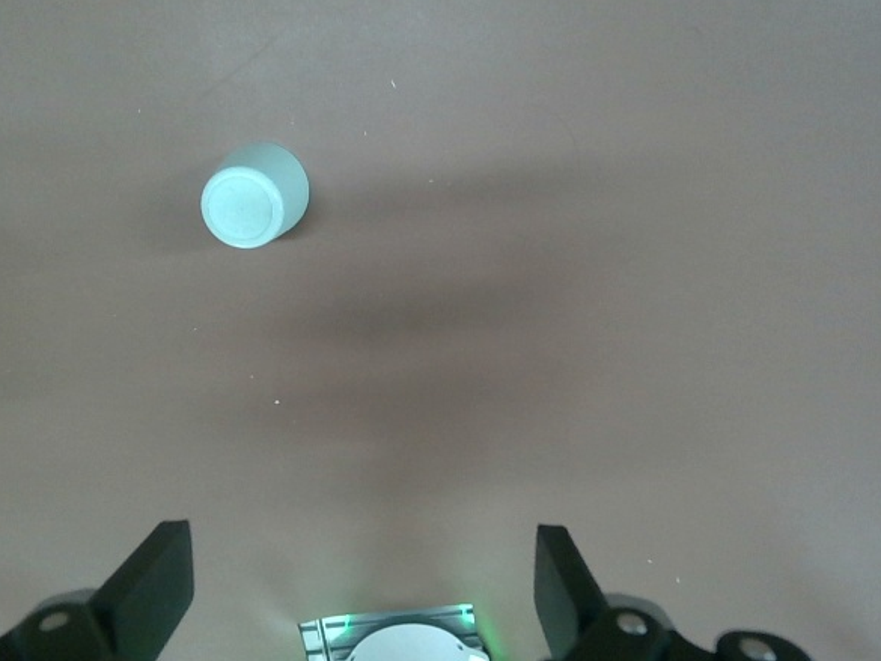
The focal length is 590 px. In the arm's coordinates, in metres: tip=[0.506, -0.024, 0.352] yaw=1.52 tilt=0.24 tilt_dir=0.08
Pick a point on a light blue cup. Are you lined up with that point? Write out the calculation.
Light blue cup: pixel (256, 196)
Where the gripper would land: (378, 250)
Offset right in the image ≈ -0.080 m
Offset up in the image ≈ 0.058 m
Image right, in the arm's axes = (cos(yaw), sin(yaw)) = (cos(1.52), sin(1.52)) = (0.051, 0.999)
Image up, in the arm's axes = (-sin(yaw), cos(yaw)) = (-0.999, 0.051)
Move = offset right · image right + offset up · image up = -0.080 · (0.051, 0.999) + 0.058 · (-0.999, 0.051) = (-0.062, -0.077) m
Goal = tip + move = (0.506, -0.024) + (-0.062, -0.077) = (0.444, -0.101) m
Distance to move = √((-0.062)² + (-0.077)²) = 0.099 m
Lined up (within 0.02 m)? 0.099 ≥ 0.02, so no
